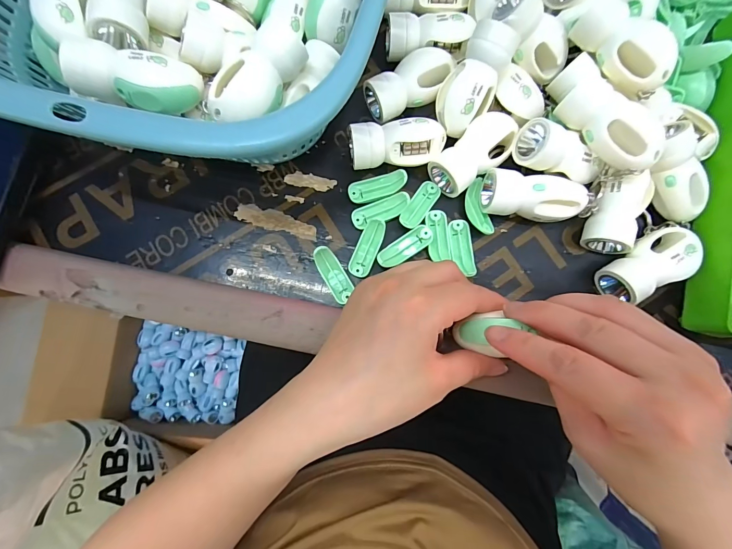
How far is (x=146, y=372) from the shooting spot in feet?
2.65

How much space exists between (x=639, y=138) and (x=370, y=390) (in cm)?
21.2

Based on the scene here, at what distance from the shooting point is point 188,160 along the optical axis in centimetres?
24.9

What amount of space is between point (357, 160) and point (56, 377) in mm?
789

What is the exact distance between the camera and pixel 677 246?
22.0cm

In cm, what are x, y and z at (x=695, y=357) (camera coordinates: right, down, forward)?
(14.2, 3.6, 14.8)

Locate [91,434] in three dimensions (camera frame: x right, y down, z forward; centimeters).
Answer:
(-41.8, 24.4, 52.4)

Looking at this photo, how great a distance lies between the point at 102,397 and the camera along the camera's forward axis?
72.6 cm

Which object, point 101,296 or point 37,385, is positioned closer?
point 101,296

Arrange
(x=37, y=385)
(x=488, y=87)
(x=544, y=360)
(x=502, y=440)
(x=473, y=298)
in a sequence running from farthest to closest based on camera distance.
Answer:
(x=37, y=385) > (x=502, y=440) > (x=488, y=87) > (x=473, y=298) > (x=544, y=360)

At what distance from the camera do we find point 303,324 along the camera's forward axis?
0.741ft

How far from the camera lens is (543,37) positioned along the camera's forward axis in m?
0.23

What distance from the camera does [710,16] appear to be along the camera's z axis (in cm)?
26.5

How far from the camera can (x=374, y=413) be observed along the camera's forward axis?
0.17 metres

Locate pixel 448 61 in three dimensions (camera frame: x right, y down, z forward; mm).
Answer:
(57, -147, 236)

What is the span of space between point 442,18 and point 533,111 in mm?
90

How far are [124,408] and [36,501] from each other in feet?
1.29

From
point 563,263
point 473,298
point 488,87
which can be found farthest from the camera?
point 563,263

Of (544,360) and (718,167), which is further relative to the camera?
(718,167)

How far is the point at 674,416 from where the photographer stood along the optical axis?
132mm

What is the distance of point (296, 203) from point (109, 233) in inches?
5.17

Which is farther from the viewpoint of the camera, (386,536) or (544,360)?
(386,536)

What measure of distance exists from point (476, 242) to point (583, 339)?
0.341 ft
